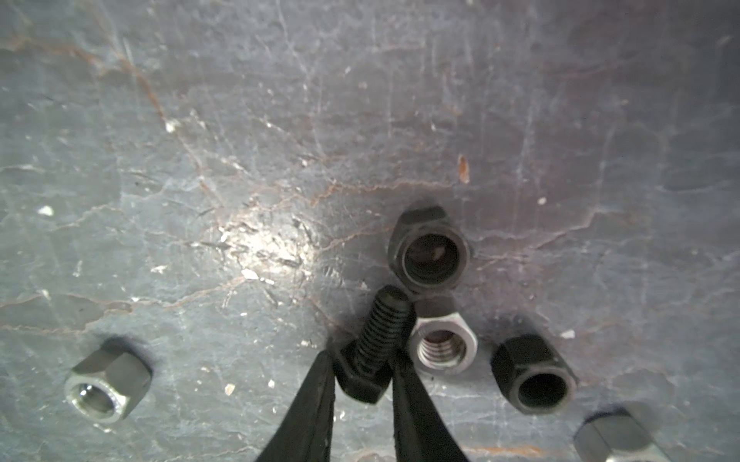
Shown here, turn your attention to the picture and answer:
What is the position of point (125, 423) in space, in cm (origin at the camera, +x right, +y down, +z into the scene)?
(-11.1, 8.9, 12.1)

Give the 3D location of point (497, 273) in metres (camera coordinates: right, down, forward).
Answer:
(0.043, 0.016, 0.083)

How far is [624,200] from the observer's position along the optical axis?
0.07 metres

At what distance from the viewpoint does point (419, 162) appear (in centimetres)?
7.4

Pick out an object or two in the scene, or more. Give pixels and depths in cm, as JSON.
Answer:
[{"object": "black screw", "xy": [374, 332], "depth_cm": 8.2}, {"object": "black nut", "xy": [431, 251], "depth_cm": 7.6}, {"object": "silver nut", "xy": [442, 343], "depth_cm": 8.5}]

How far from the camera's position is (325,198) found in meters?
0.08

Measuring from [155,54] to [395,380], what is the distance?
0.370 feet

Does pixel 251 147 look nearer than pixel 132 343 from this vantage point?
Yes

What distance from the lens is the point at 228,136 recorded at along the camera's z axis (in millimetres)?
75

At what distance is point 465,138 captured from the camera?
0.232 feet

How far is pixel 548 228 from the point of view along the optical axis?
7.7 centimetres

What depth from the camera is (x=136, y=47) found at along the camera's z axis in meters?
0.07

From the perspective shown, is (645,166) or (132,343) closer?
(645,166)

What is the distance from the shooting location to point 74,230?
89mm

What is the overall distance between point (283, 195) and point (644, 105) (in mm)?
98

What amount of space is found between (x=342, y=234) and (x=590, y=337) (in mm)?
90

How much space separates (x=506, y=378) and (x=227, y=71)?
0.12 metres

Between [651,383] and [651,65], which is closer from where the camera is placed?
[651,65]
